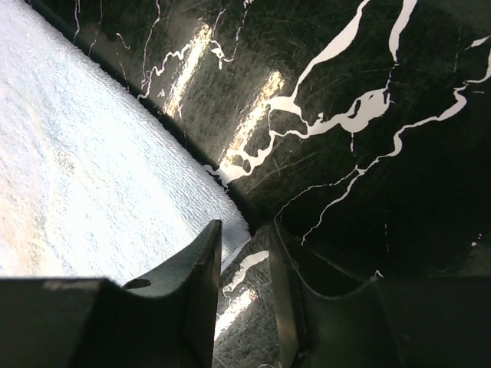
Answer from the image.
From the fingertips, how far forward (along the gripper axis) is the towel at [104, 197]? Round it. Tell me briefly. Still 5 centimetres.
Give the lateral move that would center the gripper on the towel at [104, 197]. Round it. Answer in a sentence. It's 10 centimetres left.
